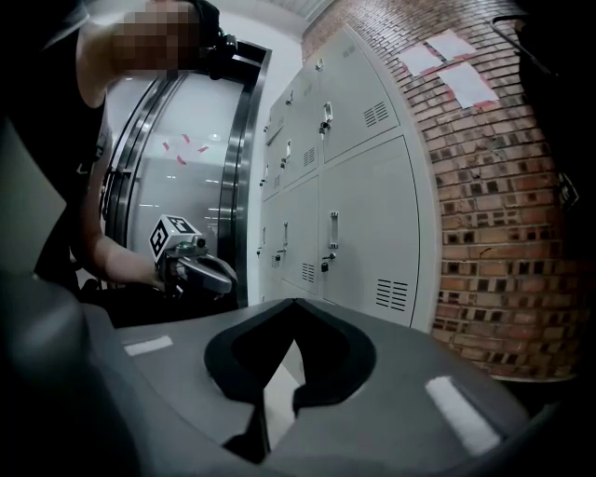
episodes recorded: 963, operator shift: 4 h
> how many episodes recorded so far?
963 episodes
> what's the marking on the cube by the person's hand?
black and white fiducial-style pattern
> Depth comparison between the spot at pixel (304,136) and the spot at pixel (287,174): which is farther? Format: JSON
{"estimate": "spot at pixel (287,174)"}
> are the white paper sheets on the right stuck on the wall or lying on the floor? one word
wall
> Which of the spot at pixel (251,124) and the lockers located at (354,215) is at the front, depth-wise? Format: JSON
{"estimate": "lockers located at (354,215)"}
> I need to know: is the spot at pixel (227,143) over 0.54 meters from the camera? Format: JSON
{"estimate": true}
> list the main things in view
A person with a blurred face, a handheld device with a marker cube, grey metal lockers, a glass door, a brick wall with paper sheets on it, and gripper jaws in front.
